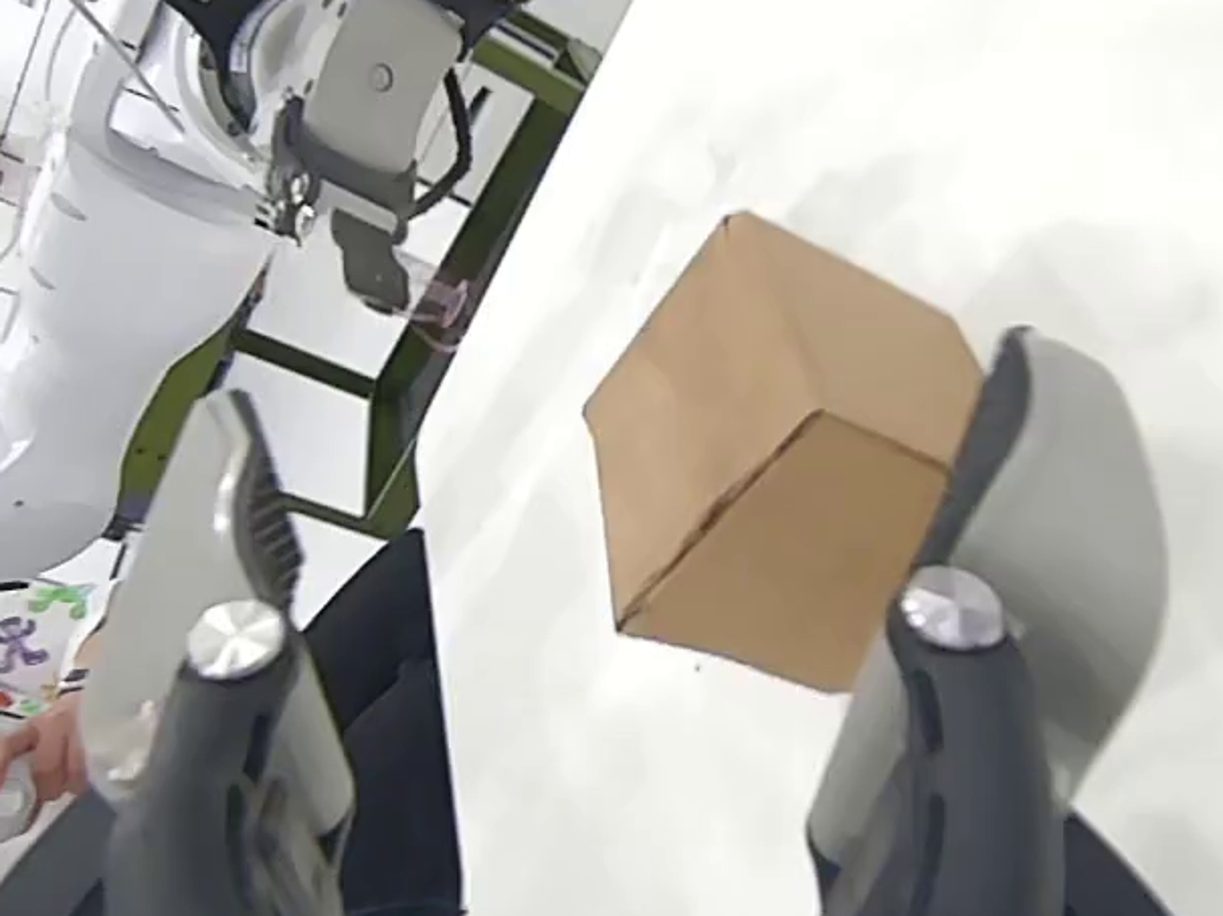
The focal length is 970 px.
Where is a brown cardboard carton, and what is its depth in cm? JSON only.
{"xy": [781, 421], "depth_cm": 20.8}
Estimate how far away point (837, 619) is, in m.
0.239
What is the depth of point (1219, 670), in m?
0.186
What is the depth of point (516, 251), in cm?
68.2
